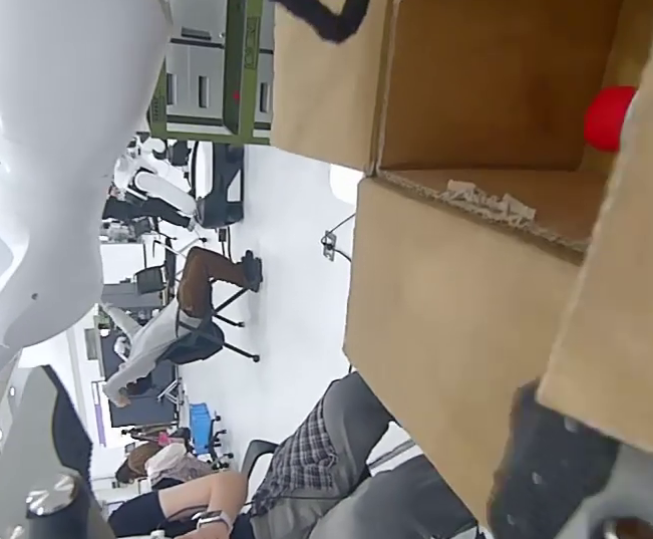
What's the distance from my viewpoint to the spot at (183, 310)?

3.326 m

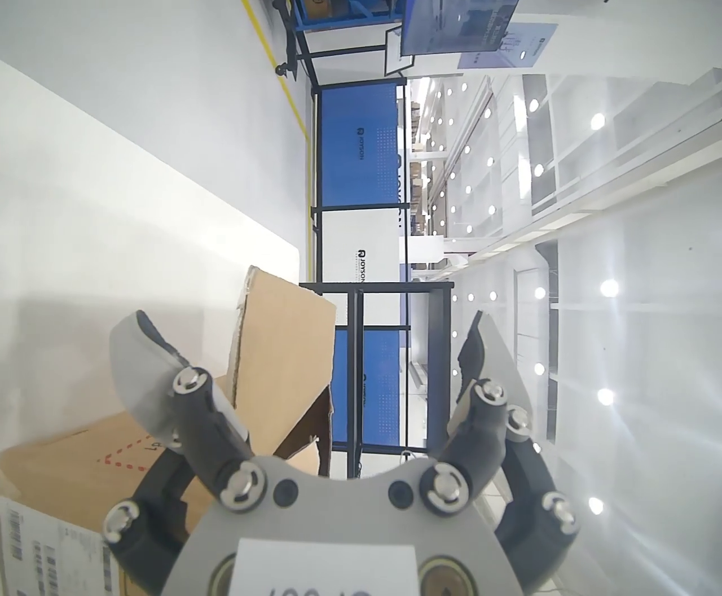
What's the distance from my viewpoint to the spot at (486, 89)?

4.038 m

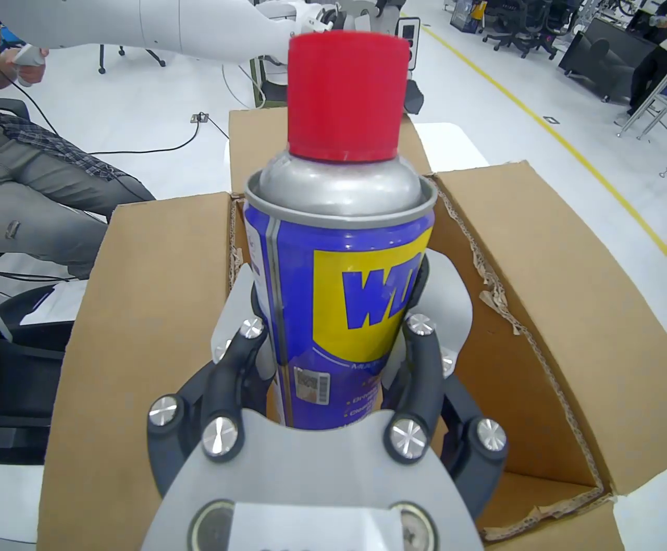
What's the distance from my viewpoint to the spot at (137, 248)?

0.216 m

